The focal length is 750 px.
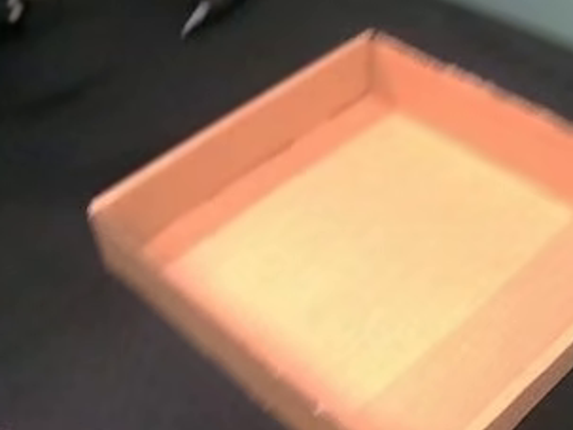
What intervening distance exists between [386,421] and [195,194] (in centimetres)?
15.9

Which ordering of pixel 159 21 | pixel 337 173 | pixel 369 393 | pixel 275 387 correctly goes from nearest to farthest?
pixel 275 387, pixel 369 393, pixel 337 173, pixel 159 21

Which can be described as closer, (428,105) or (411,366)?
(411,366)

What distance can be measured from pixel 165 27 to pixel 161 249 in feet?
0.707

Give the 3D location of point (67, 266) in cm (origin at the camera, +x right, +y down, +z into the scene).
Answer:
(-11.3, 2.6, 37.4)

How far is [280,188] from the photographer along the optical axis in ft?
1.358

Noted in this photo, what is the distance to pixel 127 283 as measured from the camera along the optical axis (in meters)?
0.364

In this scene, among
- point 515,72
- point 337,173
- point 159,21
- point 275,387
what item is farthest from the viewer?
point 159,21

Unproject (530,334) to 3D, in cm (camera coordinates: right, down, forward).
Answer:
(10.9, 5.4, 34.3)

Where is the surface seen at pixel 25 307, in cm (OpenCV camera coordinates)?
(-12.8, 4.5, 35.4)

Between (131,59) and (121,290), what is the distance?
0.206 m

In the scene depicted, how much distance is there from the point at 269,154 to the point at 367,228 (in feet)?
0.248

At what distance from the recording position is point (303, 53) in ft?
1.669

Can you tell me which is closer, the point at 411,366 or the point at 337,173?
the point at 411,366

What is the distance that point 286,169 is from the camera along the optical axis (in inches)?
16.70

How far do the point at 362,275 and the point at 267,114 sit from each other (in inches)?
4.16

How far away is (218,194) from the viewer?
410mm

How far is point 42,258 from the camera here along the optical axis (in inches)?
14.84

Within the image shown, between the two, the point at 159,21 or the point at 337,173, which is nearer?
the point at 337,173

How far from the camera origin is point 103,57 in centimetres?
51.0

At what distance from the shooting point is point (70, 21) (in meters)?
0.543

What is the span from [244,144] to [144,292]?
0.104 meters

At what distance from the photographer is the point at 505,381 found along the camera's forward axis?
325 mm
